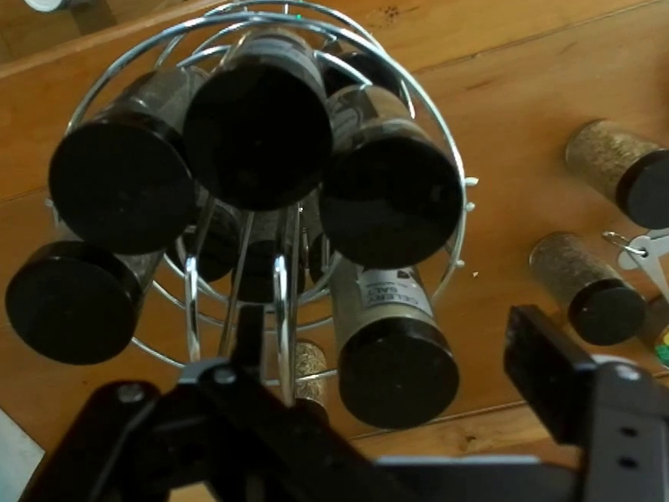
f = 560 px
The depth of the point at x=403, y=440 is 51.7 cm.
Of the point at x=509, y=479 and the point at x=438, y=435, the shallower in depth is the point at x=509, y=479.
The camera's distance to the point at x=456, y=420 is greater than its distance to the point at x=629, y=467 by 42.9 cm.
